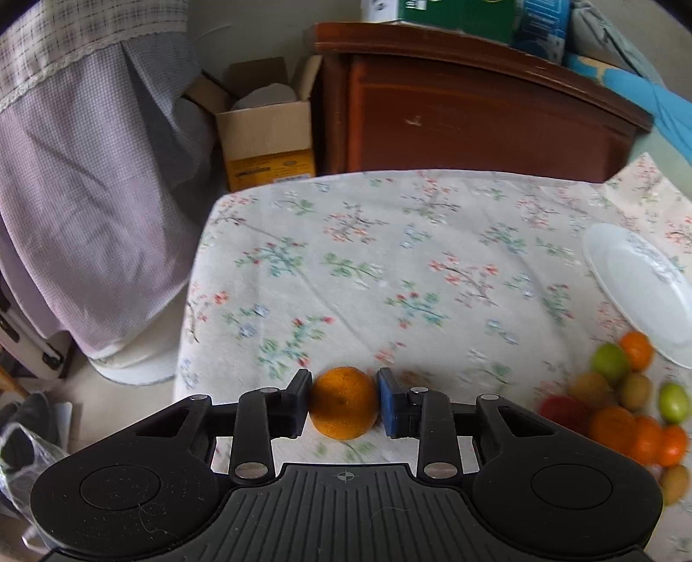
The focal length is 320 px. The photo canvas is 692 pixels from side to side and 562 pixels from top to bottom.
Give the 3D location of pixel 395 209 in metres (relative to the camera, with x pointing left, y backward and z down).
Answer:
(-0.045, -0.293, -0.084)

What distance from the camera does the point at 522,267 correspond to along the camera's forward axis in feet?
0.80

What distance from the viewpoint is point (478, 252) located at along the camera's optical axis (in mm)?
254

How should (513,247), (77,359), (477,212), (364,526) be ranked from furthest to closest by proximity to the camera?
(77,359) → (477,212) → (513,247) → (364,526)

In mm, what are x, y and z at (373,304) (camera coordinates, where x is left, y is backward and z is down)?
(-17, -215, 4)

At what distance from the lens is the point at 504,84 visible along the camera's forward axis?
0.821ft

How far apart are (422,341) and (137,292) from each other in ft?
1.29

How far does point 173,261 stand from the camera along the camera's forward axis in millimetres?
397

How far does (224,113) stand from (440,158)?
27.8cm

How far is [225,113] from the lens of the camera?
35.1cm

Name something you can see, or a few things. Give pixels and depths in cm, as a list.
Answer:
- cardboard box (264, 129): 37.4 cm
- small orange (343, 402): 13.1 cm
- dark wooden headboard (475, 116): 28.1 cm

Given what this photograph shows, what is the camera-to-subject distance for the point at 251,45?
485 millimetres

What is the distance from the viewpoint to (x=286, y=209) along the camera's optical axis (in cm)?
28.5

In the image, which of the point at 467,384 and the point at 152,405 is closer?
the point at 467,384

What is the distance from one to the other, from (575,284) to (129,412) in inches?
26.66

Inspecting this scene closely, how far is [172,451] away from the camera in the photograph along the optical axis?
61mm

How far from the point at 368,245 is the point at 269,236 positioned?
82 mm

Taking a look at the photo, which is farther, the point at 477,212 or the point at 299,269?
the point at 477,212
